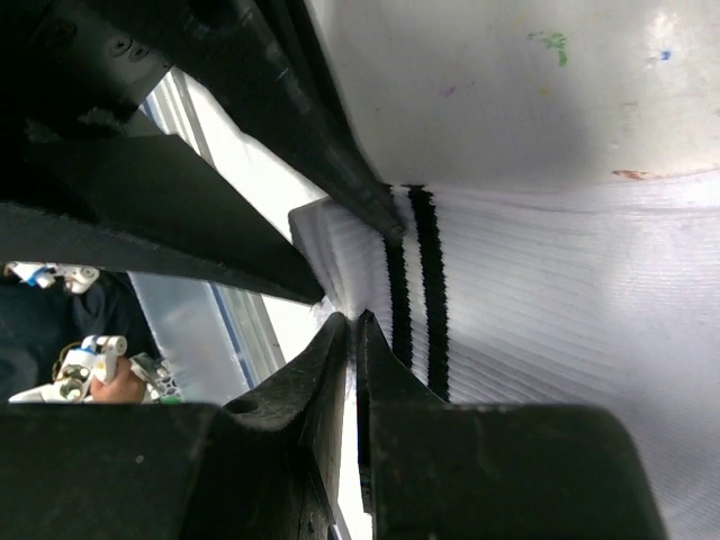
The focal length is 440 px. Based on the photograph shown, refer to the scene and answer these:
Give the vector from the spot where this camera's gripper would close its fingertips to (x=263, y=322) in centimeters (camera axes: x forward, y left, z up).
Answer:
(13.7, 6.3, -1.7)

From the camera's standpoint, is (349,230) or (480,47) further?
(349,230)

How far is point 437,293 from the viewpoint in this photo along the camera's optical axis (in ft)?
0.458

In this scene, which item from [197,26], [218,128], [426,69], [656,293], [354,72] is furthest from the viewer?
[218,128]

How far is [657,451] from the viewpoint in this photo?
0.101 m

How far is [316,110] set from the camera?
3.52 inches

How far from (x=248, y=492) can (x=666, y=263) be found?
0.086 meters

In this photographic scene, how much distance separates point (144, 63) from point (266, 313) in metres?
0.183

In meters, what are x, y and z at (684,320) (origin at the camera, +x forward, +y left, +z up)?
(0.088, -0.063, -0.010)

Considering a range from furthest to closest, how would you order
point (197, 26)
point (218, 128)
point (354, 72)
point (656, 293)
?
point (218, 128), point (354, 72), point (656, 293), point (197, 26)

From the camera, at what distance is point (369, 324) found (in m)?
0.130

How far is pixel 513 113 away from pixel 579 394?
7.2 centimetres

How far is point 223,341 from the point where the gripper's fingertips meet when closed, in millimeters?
253

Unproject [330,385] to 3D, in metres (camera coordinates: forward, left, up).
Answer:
(0.093, 0.008, -0.025)

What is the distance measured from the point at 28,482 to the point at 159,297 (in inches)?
23.48

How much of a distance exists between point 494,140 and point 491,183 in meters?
0.011

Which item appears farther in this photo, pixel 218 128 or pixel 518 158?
pixel 218 128

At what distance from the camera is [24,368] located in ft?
3.167

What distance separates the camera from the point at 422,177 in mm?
132

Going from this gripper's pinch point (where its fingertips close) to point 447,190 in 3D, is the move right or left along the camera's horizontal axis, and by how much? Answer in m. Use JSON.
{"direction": "right", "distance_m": 0.028}

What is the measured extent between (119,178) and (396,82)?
3.07 inches

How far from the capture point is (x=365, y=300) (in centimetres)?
14.4

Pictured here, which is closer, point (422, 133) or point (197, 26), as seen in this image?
point (197, 26)

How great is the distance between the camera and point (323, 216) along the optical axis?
0.436 feet

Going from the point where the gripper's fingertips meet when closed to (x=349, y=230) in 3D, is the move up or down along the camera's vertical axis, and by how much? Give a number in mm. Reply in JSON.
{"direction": "up", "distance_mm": 30}

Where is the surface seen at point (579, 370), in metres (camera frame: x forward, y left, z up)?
(0.110, -0.053, -0.026)

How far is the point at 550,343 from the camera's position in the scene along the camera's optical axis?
0.114 metres
